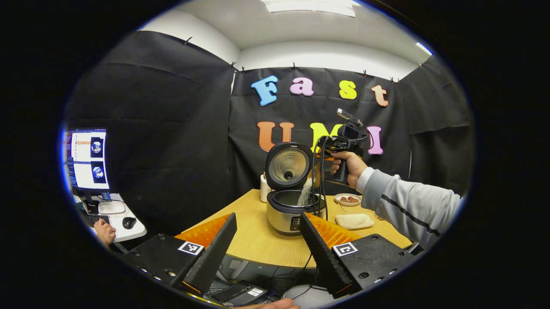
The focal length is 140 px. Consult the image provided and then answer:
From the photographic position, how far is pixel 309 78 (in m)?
1.124

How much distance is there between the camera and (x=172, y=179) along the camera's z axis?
2.376 feet

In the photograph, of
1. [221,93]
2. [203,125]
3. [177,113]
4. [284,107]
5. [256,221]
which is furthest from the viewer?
[284,107]

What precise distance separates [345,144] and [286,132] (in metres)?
0.894

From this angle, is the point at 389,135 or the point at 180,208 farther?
the point at 389,135

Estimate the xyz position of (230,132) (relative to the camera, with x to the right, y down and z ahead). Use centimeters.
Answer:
(-39.5, -25.4, 119.7)

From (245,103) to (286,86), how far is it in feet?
1.440

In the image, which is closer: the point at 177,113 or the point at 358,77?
the point at 177,113

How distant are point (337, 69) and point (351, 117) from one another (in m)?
1.211

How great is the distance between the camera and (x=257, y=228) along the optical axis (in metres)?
0.507

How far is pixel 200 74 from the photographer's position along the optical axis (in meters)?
0.781

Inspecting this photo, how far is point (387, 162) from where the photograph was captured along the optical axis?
993 mm

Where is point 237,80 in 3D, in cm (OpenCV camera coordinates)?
(-38.0, -90.5, 117.9)

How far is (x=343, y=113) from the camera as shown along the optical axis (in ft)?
1.358

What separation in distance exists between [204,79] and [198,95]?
0.171 metres

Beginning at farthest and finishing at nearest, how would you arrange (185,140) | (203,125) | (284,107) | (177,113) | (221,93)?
(284,107) → (221,93) → (203,125) → (185,140) → (177,113)

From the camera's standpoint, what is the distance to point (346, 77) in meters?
1.043

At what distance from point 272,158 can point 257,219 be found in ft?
1.123

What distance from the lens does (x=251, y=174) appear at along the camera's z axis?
1.226 m

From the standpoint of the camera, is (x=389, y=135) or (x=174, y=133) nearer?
(x=174, y=133)

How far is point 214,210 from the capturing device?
105.1cm

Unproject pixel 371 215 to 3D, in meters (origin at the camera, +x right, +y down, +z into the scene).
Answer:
(0.569, 0.385, 0.581)

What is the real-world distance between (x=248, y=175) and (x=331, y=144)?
0.974 metres
